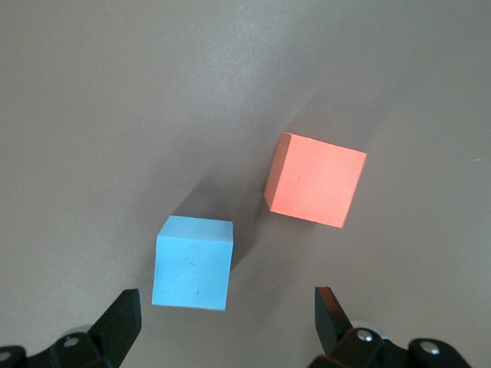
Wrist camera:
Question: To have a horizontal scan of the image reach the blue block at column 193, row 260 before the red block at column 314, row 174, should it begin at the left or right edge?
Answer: left

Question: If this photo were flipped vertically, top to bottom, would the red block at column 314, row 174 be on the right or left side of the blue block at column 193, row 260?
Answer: right

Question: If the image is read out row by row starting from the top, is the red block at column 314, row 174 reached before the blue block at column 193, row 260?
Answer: yes

